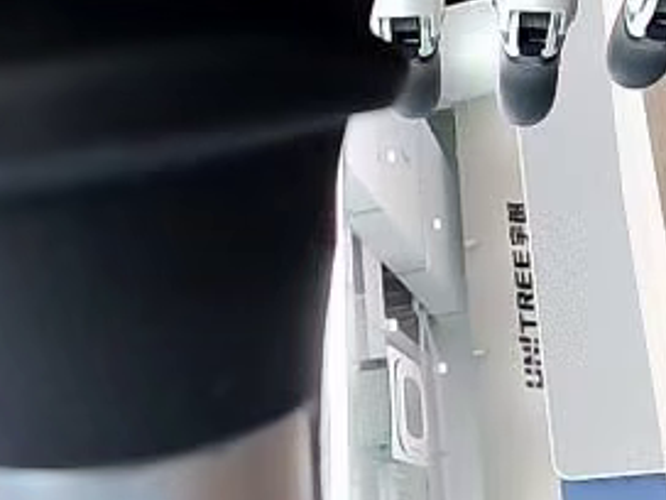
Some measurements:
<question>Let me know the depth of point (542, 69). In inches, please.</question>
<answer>It's 6.8 in away.</answer>
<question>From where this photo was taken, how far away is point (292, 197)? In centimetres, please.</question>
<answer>It's 6.5 cm away.</answer>
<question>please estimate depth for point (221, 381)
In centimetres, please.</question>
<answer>Roughly 6.5 cm from the viewpoint.</answer>
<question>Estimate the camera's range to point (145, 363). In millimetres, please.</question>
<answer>63 mm, roughly.</answer>
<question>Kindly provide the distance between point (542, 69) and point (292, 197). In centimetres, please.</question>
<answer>Approximately 12.5 cm.</answer>
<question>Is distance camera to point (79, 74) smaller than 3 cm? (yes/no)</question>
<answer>No</answer>
